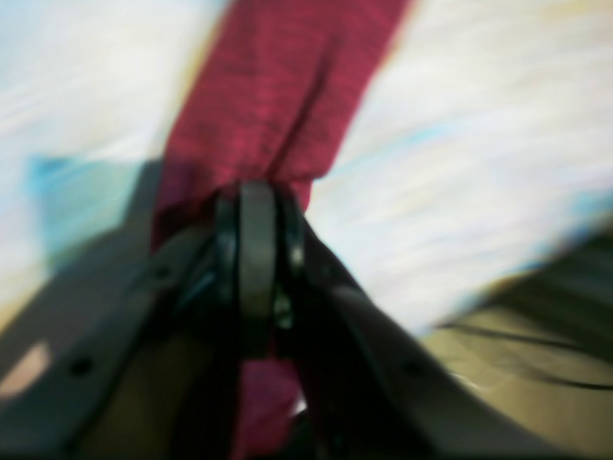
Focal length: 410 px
Work out whether the surface at (x=68, y=83) or the surface at (x=400, y=379) is the more distant one. Format: JSON
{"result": "surface at (x=68, y=83)"}
Work out whether the surface at (x=43, y=141) or the surface at (x=491, y=87) is the more distant one. Format: JSON
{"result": "surface at (x=491, y=87)"}
Work out whether the surface at (x=353, y=168) or the surface at (x=119, y=198) is the more distant one. Format: JSON
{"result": "surface at (x=353, y=168)"}
How far back from the lens is the surface at (x=478, y=208) in centimetres? Format: JSON
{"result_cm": 15.1}
How far from the surface at (x=400, y=379) is the surface at (x=491, y=87) in centimetres? Format: JSON
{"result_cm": 11.2}
